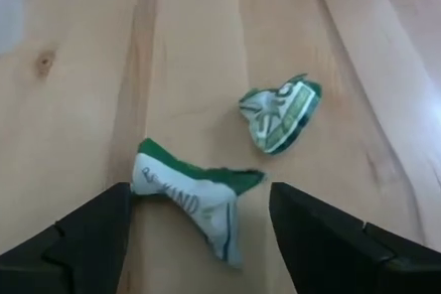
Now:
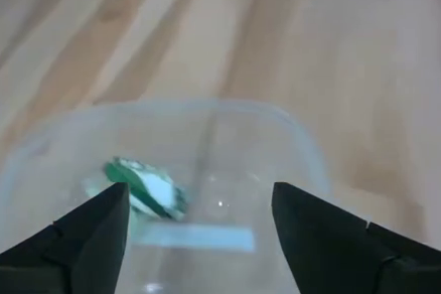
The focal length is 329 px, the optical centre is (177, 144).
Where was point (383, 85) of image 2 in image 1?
out of view
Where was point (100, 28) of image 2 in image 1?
out of view
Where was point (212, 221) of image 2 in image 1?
out of view
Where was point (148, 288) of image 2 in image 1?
out of view
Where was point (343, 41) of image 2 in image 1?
out of view
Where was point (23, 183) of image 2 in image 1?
out of view
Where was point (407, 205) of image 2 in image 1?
out of view
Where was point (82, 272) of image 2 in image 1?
on the gripper
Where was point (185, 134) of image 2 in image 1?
out of view
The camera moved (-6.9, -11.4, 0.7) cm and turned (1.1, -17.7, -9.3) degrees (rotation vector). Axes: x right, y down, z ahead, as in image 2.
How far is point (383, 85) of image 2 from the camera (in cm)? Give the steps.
Same point in image 1: out of view, so can't triangulate
Depth by eye ≈ 21.7 cm
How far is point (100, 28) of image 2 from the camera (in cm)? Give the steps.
Same point in image 1: out of view, so can't triangulate
Depth by eye ≈ 28.4 cm
